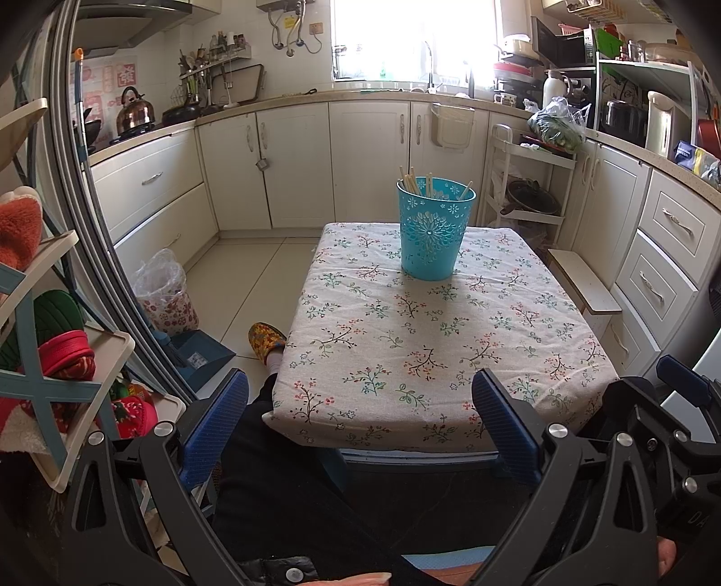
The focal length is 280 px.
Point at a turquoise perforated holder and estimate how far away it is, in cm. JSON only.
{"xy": [431, 230], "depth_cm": 42.5}
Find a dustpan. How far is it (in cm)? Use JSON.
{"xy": [198, 356], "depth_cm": 87.2}
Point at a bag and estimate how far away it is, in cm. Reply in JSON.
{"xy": [165, 298], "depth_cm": 79.4}
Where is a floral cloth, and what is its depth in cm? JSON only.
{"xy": [442, 343], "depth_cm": 37.4}
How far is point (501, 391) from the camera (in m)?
0.09
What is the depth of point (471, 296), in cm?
45.4
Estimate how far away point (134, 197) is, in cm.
82.6
